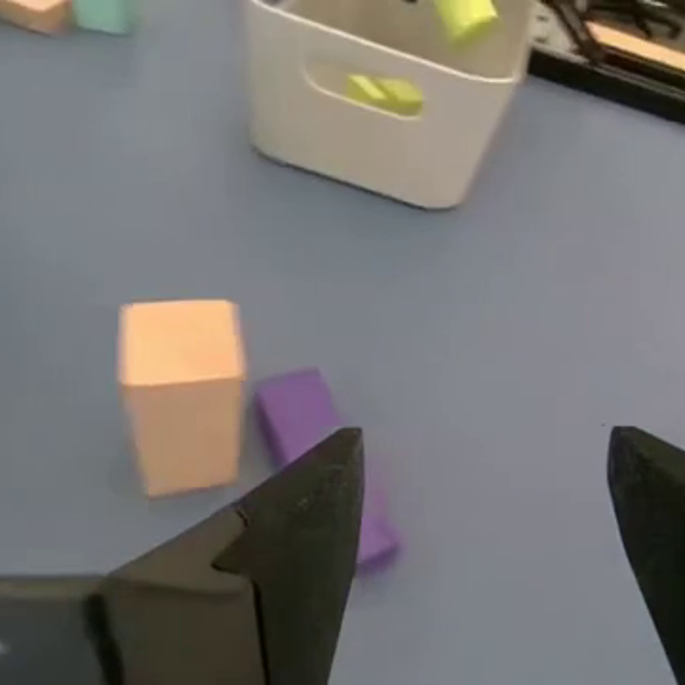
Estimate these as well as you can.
(1) Drawing a vertical line through the salmon block at (181, 396), how many of the purple block at (305, 429) and the salmon block at (181, 396) lie strictly to its right in the picture: none or one?
Solution: one
(2) To close the gap between the salmon block at (181, 396) and the purple block at (305, 429) by moving only the salmon block at (181, 396), which way should the arm slide it in the image, right or left?
Solution: right
